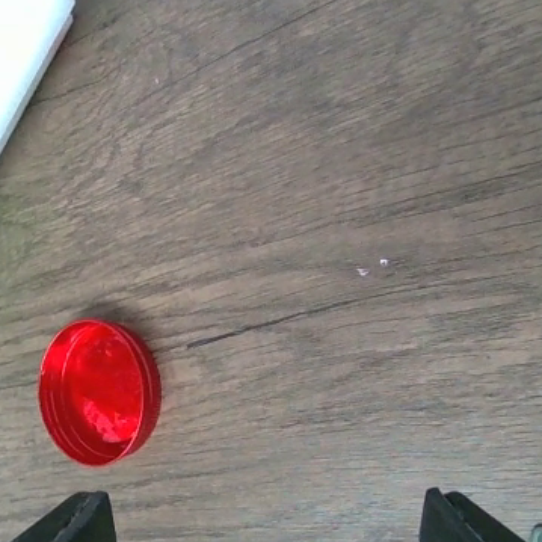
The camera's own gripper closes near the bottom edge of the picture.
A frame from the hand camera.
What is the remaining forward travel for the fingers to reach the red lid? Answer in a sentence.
The gripper's remaining advance to be level with the red lid is 6.2 inches.
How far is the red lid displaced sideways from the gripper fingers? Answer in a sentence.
Laterally, the red lid lies away from the gripper tips by 3.0 inches left.
